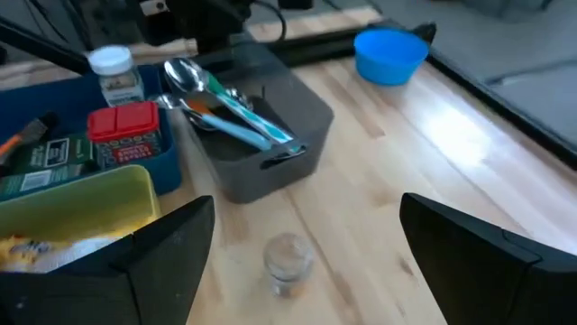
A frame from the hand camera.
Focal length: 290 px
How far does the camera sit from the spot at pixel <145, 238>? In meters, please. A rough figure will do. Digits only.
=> 0.07
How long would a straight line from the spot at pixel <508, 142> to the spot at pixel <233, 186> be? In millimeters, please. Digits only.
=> 382
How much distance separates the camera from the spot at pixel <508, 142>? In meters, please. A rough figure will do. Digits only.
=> 0.40
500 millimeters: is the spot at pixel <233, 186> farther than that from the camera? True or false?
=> False
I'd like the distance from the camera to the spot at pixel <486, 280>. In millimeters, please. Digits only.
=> 74
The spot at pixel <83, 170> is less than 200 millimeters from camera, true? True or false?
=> False
